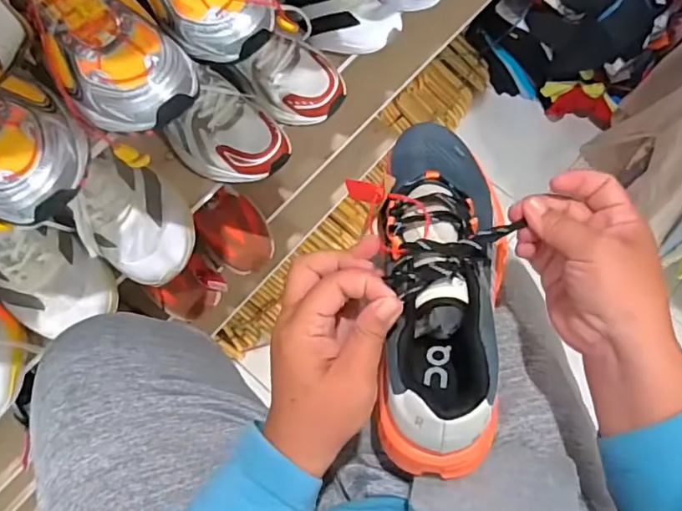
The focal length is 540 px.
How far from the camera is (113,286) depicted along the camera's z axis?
0.63 m

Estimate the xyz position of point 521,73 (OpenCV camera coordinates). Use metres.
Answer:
(0.506, -0.511, 1.492)

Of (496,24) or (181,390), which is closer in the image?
(181,390)

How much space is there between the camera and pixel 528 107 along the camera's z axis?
1.53m

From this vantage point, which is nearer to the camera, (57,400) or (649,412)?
(649,412)

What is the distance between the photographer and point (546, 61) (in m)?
1.43

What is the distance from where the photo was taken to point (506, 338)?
0.44 metres

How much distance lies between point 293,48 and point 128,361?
40.9 centimetres

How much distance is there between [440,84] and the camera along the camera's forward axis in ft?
4.81

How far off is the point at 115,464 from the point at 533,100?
144.1cm

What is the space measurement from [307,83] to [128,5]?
0.813 feet

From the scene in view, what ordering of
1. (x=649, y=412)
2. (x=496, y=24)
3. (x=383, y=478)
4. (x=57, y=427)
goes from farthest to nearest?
1. (x=496, y=24)
2. (x=57, y=427)
3. (x=383, y=478)
4. (x=649, y=412)

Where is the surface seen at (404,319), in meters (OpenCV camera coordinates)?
(0.042, 0.043, 0.357)

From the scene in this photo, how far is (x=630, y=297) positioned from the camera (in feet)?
1.02

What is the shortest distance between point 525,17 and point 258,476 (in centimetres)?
138.9

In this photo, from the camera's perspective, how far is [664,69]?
1188mm

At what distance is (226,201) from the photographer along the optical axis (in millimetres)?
807

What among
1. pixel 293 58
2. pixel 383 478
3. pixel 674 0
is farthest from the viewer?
pixel 674 0

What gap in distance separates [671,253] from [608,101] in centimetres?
53.2

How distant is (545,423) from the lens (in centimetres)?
41.4

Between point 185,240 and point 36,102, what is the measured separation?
211 mm

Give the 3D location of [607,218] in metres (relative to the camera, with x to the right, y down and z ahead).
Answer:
(0.177, -0.025, 0.350)

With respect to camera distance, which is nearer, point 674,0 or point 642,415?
point 642,415
